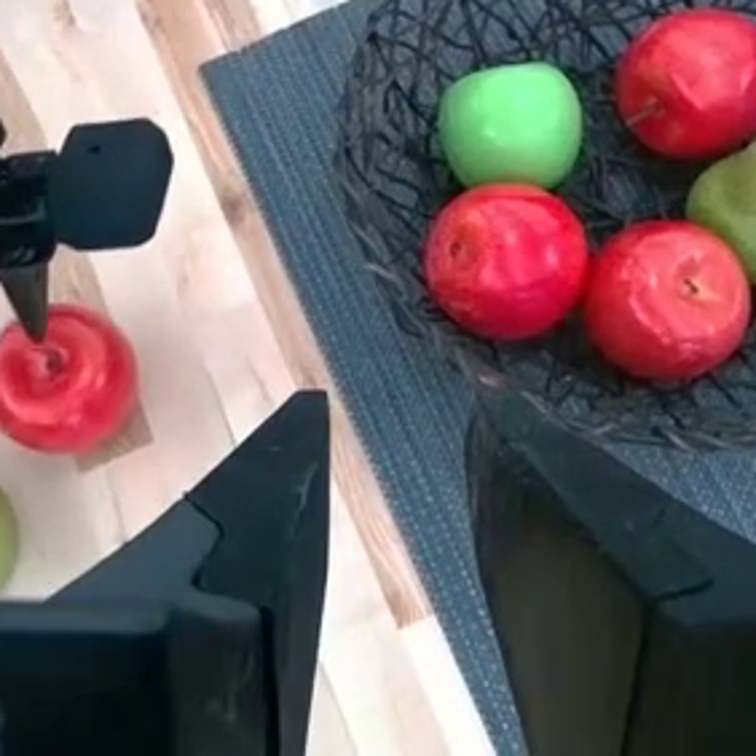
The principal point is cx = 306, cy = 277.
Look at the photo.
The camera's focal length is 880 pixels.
Give the position of the red apple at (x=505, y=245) in the camera frame (x right, y up, z backward), in centimeters.
(9.3, 1.6, -43.0)
